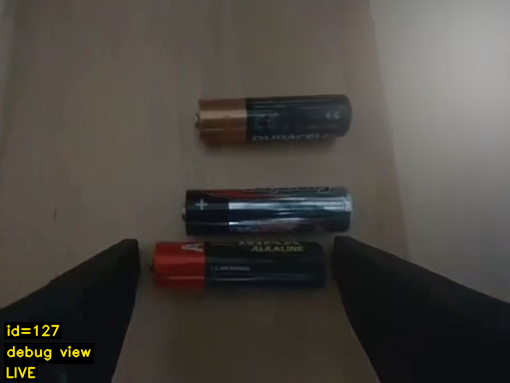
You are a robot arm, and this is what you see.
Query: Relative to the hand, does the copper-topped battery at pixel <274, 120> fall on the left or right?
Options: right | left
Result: right
